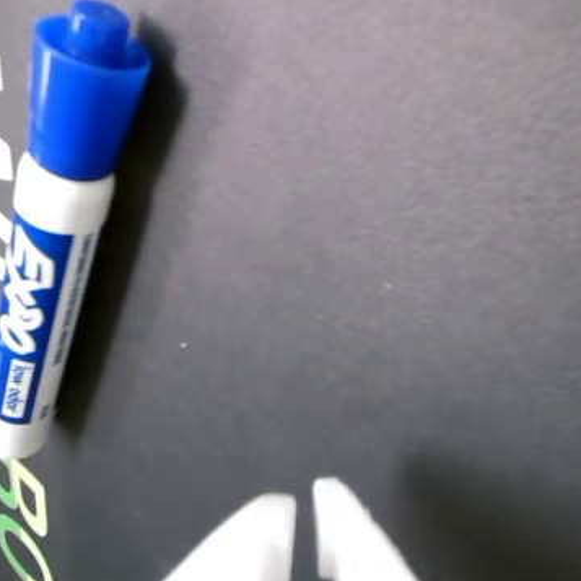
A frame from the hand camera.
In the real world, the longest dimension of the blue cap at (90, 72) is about 3 cm.
